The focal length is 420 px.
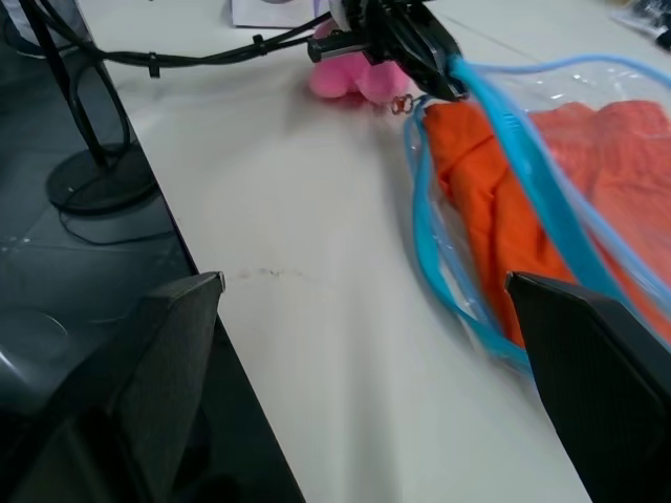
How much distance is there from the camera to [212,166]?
0.30 m

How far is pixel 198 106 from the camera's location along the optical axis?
1.161ft

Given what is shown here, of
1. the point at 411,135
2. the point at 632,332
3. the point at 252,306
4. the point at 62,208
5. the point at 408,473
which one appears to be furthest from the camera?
the point at 62,208

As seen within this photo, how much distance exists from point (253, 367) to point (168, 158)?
0.18 m

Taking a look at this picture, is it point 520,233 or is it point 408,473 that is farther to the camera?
point 520,233

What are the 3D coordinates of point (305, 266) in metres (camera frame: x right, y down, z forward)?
(-0.014, 0.009, 0.238)

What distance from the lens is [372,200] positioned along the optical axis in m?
0.28

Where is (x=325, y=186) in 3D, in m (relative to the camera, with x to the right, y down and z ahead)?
(-0.004, -0.045, 0.288)

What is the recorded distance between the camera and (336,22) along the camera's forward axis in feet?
0.94

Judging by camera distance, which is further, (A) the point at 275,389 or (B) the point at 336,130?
(B) the point at 336,130

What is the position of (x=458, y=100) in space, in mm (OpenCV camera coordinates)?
(77, -91, 249)

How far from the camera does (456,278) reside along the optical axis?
234mm

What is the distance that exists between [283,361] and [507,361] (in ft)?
0.35

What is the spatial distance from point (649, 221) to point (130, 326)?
11.75 inches

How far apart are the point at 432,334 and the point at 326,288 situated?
0.199ft

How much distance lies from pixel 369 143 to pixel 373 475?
0.24m

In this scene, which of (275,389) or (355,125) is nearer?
(275,389)

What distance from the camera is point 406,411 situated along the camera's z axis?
0.599 ft

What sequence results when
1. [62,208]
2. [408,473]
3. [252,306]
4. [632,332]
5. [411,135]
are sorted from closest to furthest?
1. [632,332]
2. [408,473]
3. [252,306]
4. [411,135]
5. [62,208]

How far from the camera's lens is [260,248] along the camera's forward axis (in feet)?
0.81

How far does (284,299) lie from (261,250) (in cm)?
3.9

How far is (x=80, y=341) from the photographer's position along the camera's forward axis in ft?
1.20

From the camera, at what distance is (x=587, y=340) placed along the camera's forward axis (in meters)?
0.07
